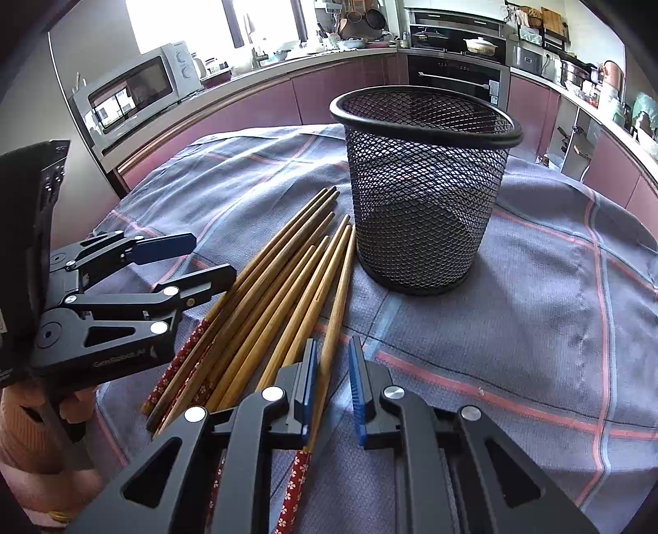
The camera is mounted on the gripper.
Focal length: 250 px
Of the surface at (540, 339) and the surface at (500, 245), the lower depth value goes to the surface at (540, 339).
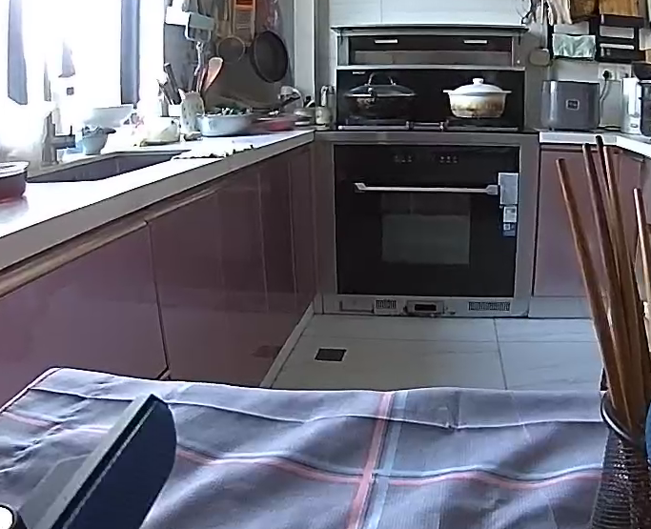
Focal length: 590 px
Of the surface at (588, 497) and the surface at (593, 36), the lower depth value goes to the surface at (588, 497).
